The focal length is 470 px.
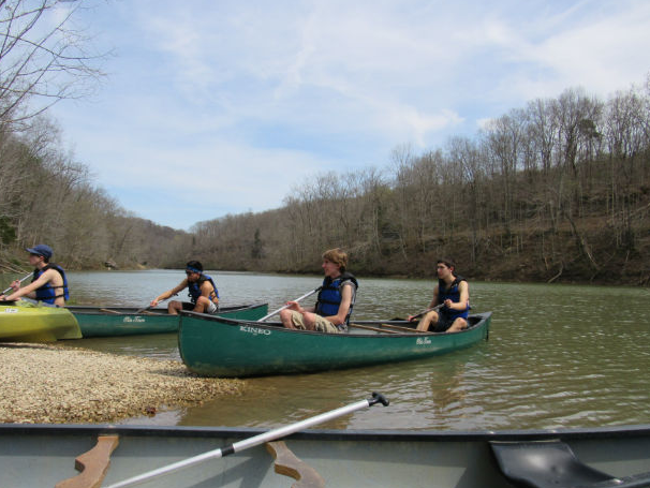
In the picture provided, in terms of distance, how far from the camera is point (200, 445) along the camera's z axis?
9.51ft

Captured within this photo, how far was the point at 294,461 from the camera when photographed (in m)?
2.65

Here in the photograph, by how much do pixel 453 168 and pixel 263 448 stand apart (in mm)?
65163

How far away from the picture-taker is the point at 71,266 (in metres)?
55.5

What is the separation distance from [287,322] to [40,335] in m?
4.98

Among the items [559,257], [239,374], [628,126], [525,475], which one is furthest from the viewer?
[628,126]

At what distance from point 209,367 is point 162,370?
3.35ft

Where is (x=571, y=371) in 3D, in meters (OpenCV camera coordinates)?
(4.30, 2.24, 8.21)

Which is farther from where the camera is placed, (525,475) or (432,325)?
(432,325)

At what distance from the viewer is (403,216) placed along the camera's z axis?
64116 mm

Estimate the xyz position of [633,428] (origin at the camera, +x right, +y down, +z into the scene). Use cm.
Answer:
(206, 123, 313)

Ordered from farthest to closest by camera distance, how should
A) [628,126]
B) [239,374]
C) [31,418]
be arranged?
[628,126]
[239,374]
[31,418]

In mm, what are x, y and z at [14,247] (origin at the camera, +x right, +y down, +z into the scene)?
(-29854, 331, 44171)

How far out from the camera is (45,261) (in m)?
8.81

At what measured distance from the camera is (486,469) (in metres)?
3.07

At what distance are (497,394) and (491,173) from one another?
193 ft

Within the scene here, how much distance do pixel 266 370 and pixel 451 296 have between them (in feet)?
14.2

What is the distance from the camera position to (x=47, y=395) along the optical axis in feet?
17.2

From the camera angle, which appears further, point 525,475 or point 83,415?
point 83,415

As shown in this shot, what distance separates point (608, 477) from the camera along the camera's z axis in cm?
283

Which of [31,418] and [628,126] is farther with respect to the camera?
[628,126]

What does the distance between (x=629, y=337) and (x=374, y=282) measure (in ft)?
107

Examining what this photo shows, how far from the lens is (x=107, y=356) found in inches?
318
